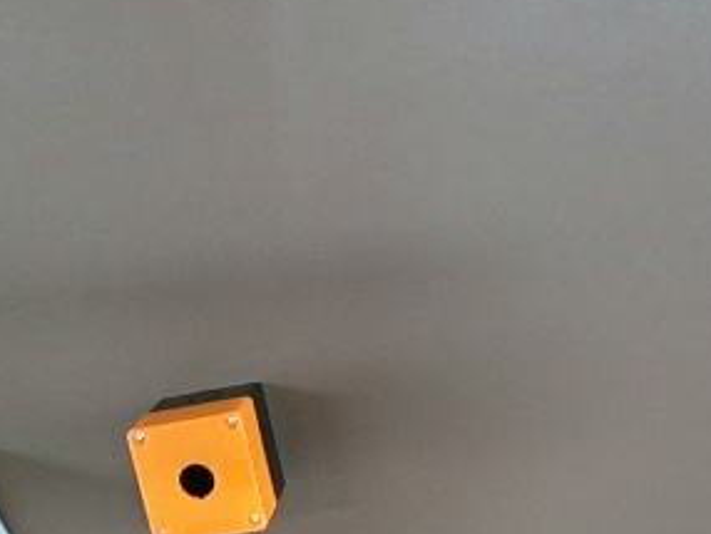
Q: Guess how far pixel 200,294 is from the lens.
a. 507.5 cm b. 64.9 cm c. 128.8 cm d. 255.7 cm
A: b.
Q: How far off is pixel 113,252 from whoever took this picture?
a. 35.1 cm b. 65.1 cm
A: b.
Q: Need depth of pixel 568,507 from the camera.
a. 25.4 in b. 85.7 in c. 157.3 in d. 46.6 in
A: a.
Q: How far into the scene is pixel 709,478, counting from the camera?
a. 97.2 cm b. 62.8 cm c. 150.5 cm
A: b.
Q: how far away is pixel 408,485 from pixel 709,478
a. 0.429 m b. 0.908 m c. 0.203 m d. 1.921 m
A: c.
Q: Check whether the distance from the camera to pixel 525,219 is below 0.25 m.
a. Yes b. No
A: b.
